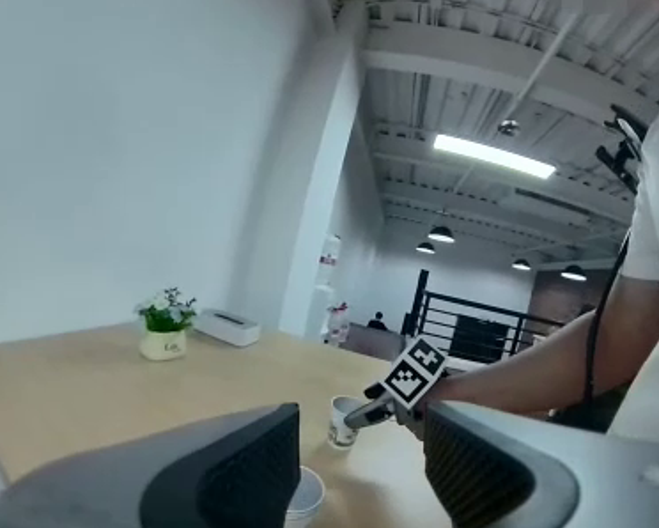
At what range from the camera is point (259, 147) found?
1295 mm

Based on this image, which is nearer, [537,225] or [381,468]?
[381,468]

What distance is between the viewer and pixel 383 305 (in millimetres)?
4303

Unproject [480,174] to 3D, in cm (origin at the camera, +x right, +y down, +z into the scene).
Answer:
(204.2, -122.4, 319.5)

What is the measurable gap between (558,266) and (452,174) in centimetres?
261.0

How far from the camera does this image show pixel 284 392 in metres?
0.639

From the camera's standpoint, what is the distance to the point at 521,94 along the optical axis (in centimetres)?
142.8

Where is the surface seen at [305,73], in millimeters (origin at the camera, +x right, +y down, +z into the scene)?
(-165, -1193, 1468)

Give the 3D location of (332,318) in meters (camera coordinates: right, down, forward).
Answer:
(0.027, 0.615, 2.996)

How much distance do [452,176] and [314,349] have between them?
372.5 centimetres

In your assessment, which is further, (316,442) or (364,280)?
(364,280)

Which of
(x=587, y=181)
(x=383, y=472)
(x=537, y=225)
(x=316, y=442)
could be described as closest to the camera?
(x=383, y=472)

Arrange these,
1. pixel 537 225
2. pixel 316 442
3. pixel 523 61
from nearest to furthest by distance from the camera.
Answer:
pixel 316 442 < pixel 523 61 < pixel 537 225

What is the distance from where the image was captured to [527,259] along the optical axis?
395.8cm

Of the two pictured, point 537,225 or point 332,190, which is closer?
point 332,190

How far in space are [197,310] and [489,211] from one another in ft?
14.266

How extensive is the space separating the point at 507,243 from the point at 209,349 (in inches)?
182.13

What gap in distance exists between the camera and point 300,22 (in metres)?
1.244

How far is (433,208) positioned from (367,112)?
198.3 cm

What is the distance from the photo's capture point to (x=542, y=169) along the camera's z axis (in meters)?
1.910

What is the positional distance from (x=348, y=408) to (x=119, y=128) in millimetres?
933

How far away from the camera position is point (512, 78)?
1.395 metres

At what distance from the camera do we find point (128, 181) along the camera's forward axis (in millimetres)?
699
